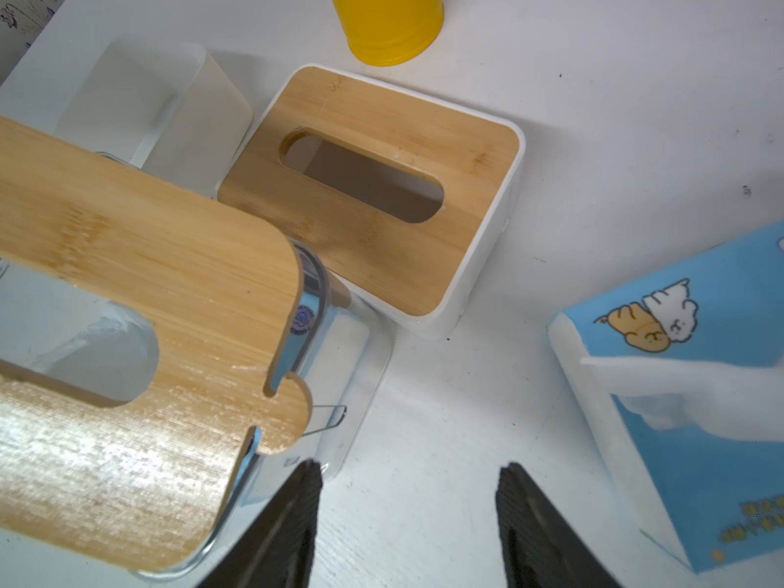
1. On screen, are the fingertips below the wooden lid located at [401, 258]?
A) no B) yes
B
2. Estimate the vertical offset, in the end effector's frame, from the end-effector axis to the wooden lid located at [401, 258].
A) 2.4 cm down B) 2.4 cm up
B
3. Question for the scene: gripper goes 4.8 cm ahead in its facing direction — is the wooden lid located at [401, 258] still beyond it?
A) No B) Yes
B
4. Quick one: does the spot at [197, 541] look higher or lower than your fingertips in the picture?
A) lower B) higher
A
